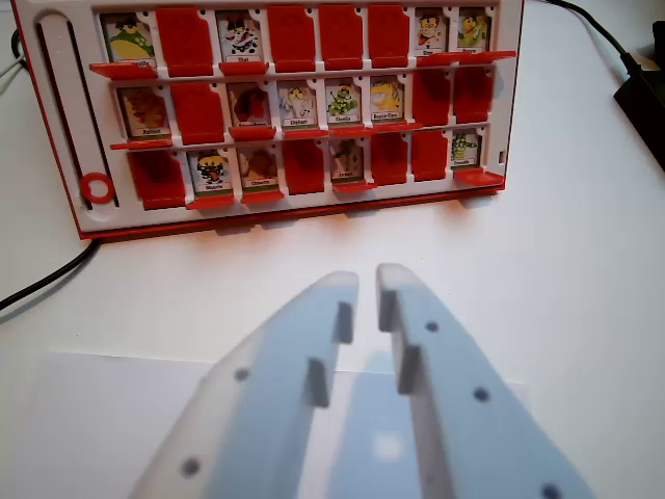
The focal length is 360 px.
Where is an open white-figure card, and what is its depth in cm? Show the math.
Location: (298, 104)
Endpoints: (280, 105), (316, 103)
Size in pixels = √((316 − 280)² + (105 − 103)²) = 36 px
Physical size ≈ 2.4 cm
Depth = focal length × physical size / size in pixels = 360 × 2.4 / 36 = 24.0 cm
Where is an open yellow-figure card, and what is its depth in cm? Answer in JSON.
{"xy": [387, 99], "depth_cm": 25.2}
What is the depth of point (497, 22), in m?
0.24
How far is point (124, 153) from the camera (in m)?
0.22
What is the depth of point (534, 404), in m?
0.22
